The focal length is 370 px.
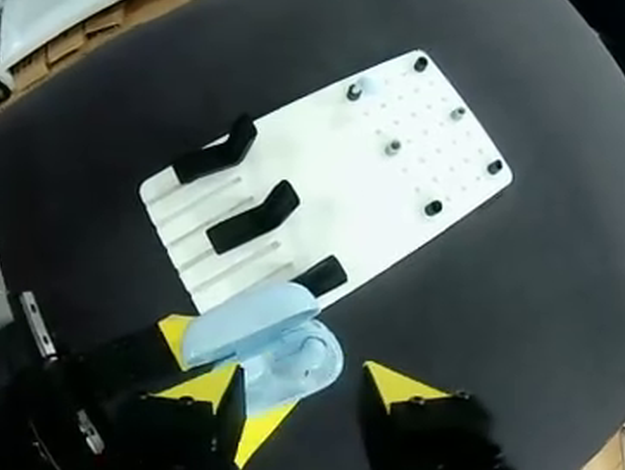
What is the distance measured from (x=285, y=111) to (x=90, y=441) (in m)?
0.275

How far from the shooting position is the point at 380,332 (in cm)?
27.6

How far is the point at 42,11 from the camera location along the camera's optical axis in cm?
97.0

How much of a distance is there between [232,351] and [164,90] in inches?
10.76

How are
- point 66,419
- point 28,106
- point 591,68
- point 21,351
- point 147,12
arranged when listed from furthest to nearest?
point 147,12, point 591,68, point 28,106, point 21,351, point 66,419

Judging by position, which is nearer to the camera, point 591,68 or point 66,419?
point 66,419

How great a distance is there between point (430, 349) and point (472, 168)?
163 millimetres

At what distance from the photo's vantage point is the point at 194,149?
0.290 meters

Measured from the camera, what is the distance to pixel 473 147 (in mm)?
309

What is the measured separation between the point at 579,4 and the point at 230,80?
6.110ft

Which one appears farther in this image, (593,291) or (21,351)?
(593,291)

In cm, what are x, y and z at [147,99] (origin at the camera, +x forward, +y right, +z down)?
(29.6, -15.2, -12.5)

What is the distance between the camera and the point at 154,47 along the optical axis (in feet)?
1.010

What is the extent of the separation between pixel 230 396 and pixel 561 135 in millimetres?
417

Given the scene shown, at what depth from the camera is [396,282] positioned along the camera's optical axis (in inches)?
11.18

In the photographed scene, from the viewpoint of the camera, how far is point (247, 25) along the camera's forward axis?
0.320 metres

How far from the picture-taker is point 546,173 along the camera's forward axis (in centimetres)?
32.0

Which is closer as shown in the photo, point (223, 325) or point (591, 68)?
point (223, 325)

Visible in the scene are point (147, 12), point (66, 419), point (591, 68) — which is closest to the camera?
point (66, 419)

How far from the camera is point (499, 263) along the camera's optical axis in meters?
0.296

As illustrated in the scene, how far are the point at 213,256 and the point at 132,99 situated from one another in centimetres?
17.2

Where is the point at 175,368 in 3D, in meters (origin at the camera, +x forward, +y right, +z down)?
(0.120, -0.050, 0.049)

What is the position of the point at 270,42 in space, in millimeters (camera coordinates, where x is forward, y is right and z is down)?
(317, -41, -186)
